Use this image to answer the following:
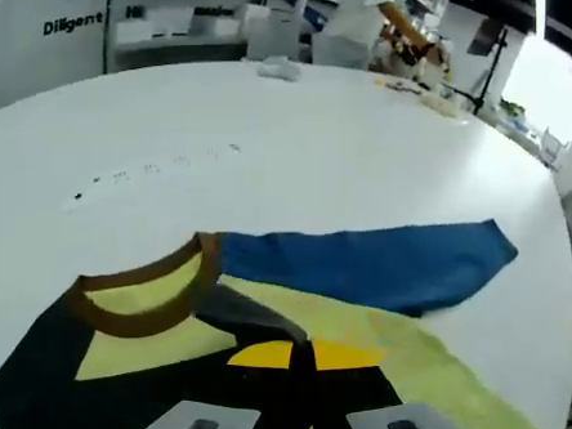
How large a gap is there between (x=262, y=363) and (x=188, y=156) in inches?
12.52

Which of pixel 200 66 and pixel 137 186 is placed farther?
pixel 200 66

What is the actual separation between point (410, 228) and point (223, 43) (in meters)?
2.06

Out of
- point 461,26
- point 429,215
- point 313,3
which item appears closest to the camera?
point 429,215

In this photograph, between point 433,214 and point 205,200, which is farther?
point 433,214

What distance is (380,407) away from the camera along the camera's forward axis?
5.9 centimetres

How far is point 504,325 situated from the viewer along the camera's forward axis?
22.2 cm

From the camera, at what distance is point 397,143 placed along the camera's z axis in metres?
0.54

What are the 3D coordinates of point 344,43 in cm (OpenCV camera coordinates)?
(29.0, -90.4, 121.3)

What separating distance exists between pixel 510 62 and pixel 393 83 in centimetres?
444.5

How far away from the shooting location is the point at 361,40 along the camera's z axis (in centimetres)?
123.2

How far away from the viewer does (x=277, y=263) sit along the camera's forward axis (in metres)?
0.24

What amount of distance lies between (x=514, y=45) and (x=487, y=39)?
150.19 inches

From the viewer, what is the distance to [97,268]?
196 millimetres

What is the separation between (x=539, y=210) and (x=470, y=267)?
1.665 feet

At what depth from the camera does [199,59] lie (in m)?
2.13

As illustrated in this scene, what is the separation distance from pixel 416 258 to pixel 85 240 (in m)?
0.35

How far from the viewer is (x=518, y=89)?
10.274 ft

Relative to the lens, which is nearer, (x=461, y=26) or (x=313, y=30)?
(x=313, y=30)

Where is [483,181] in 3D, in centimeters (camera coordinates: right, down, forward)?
(46.6, -8.1, 52.2)

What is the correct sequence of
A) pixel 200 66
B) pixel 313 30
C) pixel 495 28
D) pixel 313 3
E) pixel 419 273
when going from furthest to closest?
pixel 313 30
pixel 313 3
pixel 495 28
pixel 200 66
pixel 419 273

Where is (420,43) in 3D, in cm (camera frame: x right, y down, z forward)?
(55.7, -73.8, 89.5)

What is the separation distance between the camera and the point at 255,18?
174.2 cm
